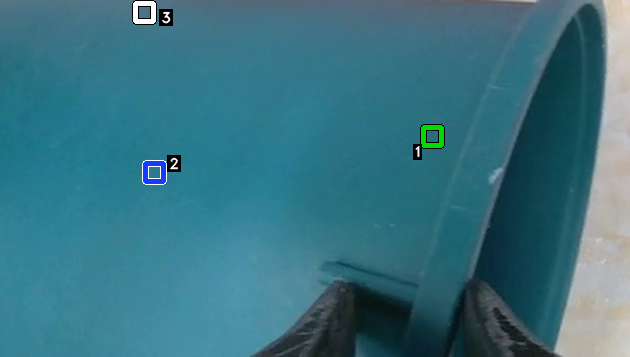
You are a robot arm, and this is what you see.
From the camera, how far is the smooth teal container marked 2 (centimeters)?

18.4

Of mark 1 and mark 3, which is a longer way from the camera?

mark 3

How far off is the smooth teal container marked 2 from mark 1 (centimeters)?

7.8

